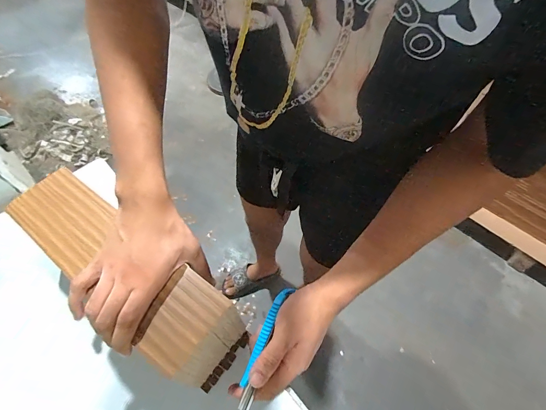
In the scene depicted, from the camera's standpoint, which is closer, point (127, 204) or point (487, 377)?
point (127, 204)

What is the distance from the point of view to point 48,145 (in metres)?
1.840

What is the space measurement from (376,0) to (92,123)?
2187 millimetres

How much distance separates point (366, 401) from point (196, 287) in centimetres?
113.7

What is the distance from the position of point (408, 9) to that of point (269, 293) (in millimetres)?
1294

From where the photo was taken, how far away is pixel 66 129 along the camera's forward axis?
74.83 inches

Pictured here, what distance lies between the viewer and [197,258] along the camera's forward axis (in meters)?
0.364

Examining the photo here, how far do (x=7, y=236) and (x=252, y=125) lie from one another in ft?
1.732

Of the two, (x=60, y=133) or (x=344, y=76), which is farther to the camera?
(x=60, y=133)

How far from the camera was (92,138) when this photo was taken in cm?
190.0

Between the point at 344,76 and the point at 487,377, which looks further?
the point at 487,377

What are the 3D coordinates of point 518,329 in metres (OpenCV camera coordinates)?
(1.154, 0.588, 1.407)

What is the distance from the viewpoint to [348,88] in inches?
10.66

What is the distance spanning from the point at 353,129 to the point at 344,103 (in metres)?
0.040

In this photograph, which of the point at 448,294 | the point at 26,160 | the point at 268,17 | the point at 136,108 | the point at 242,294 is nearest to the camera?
the point at 268,17

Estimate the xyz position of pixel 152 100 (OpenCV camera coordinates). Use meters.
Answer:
(-0.144, -0.125, 0.351)

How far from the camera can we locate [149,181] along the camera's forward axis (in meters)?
0.335

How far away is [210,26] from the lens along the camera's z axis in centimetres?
31.0

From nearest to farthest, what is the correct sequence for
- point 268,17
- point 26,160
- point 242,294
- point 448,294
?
point 268,17 → point 242,294 → point 448,294 → point 26,160

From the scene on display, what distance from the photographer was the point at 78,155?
1832 mm

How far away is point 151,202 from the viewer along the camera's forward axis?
334 millimetres

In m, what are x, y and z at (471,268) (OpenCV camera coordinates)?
(0.963, 0.309, 1.447)

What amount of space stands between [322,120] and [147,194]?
0.212 meters
